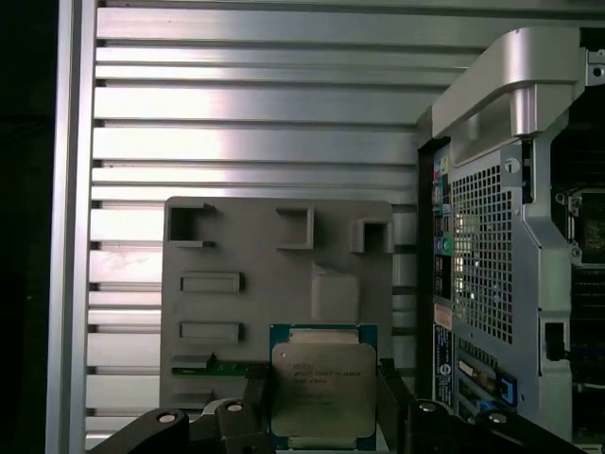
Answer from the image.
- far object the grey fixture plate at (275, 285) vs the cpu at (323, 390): the grey fixture plate
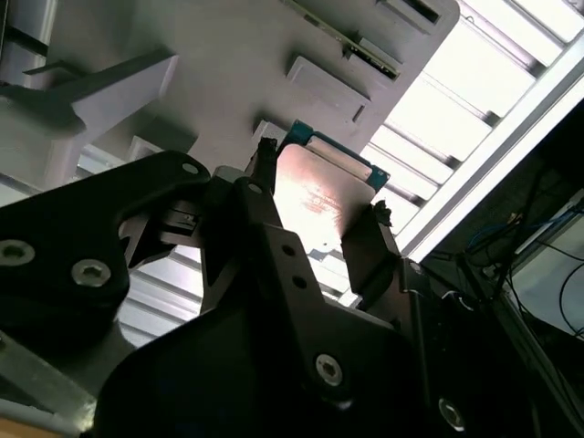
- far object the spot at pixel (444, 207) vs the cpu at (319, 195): the spot at pixel (444, 207)
